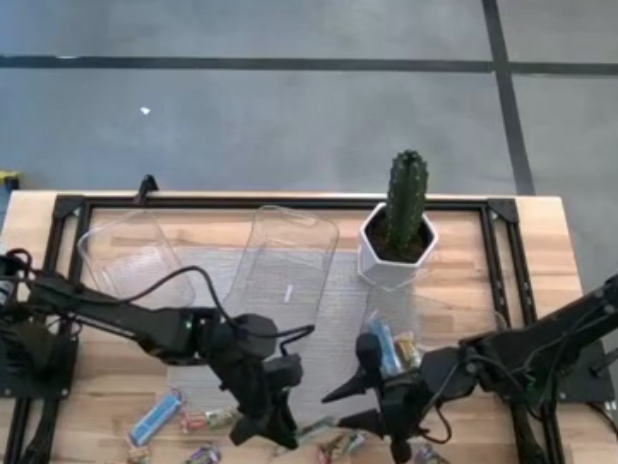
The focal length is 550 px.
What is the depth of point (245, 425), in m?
0.727
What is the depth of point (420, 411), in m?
0.760
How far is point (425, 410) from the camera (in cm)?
76.1
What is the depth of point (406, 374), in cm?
78.1
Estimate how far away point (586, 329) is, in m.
0.696
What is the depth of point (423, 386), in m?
0.758
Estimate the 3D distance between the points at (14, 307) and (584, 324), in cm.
71.5
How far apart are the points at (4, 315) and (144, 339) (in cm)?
17.5
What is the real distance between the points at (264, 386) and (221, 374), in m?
0.065
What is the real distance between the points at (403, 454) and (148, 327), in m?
0.400
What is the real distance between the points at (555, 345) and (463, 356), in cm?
13.4
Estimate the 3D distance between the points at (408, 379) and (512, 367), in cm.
13.8
